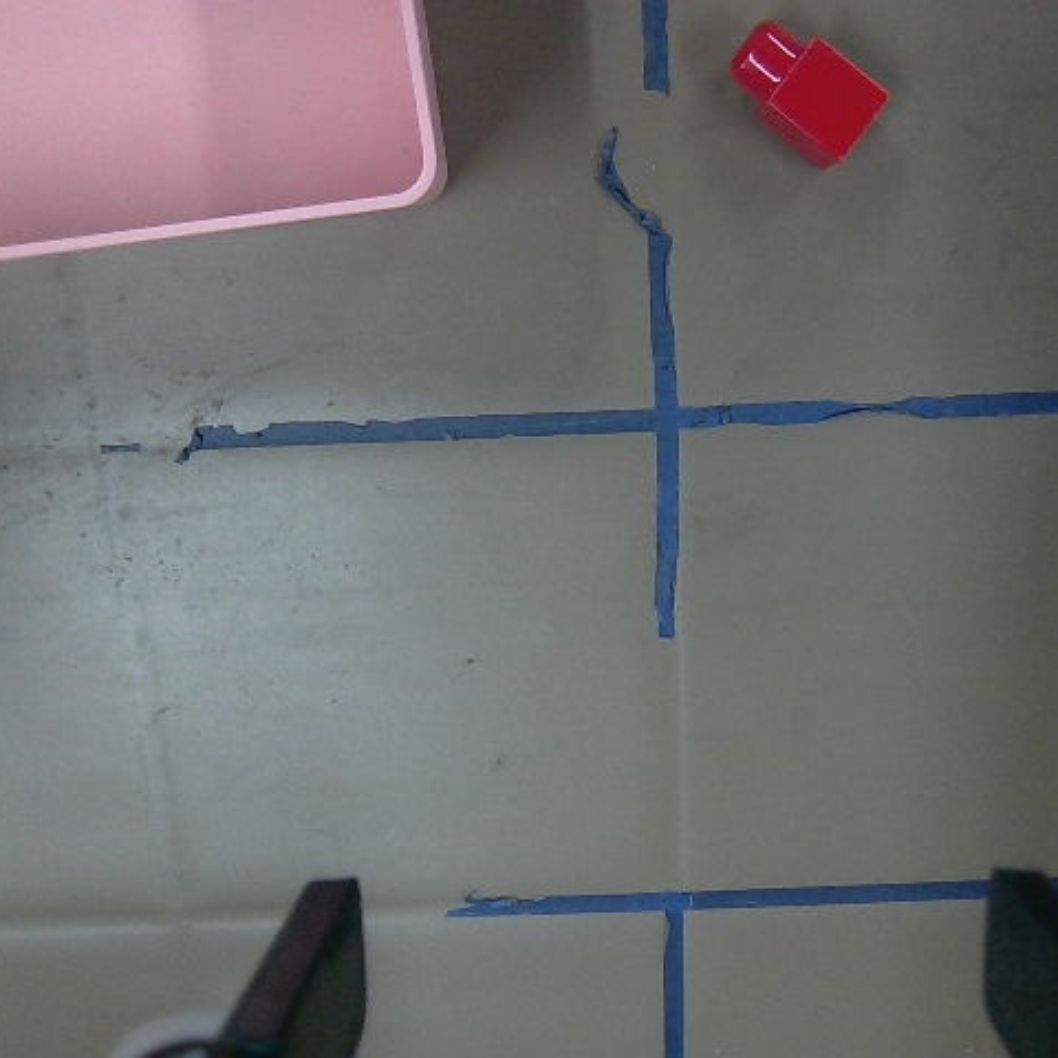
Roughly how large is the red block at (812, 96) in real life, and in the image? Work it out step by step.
True size ~ 5.7 cm
Opposite edges: (746, 43), (861, 135)
Size in pixels = sqrt((861 - 746)**2 + (135 - 43)**2) = 147 px
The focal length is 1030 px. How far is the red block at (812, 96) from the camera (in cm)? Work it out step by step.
Distance from the camera = focal length * true size / size in pixels = 1030 * 5.7 / 147 = 39.9 cm
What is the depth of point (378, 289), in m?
0.44
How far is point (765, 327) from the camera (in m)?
0.44
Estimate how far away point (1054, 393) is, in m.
0.45
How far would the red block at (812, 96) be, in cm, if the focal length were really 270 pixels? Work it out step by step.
Distance from the camera = focal length * true size / size in pixels = 270 * 5.7 / 147 = 10.5 cm
